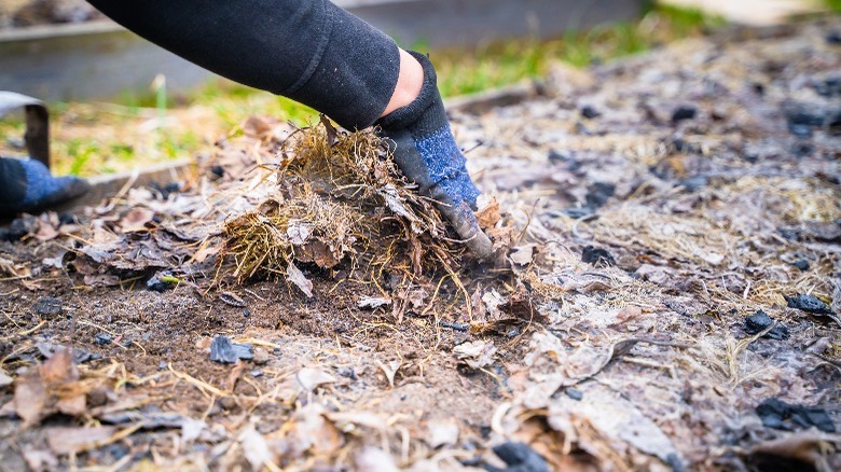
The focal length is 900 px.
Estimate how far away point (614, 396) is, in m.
0.643
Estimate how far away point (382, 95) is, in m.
0.713
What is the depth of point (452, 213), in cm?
76.3
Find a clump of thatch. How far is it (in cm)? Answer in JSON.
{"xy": [341, 212], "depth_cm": 75.9}
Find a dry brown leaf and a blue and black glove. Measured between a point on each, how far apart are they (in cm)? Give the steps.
Dry brown leaf: pixel (77, 438), depth ≈ 59.6 cm
Blue and black glove: pixel (436, 160), depth ≈ 76.6 cm
Gap in the image plane ≈ 31.1 cm
Depth gap = 76.6 - 59.6 = 17.0 cm
Straight-line distance = √(gap in the image plane² + depth gap²) = √(31.1² + 17.0²) = 35.4 cm
